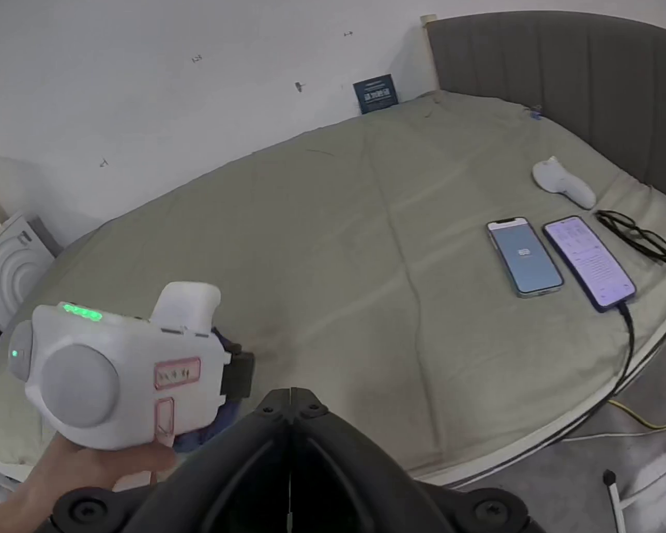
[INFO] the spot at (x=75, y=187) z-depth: 1.059 m
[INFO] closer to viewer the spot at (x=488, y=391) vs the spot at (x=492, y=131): the spot at (x=488, y=391)
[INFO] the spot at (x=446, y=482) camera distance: 0.223 m
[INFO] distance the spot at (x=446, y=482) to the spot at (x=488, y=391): 0.097 m
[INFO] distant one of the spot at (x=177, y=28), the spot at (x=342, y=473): the spot at (x=177, y=28)
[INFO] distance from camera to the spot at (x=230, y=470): 0.057 m
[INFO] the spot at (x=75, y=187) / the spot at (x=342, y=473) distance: 1.702 m
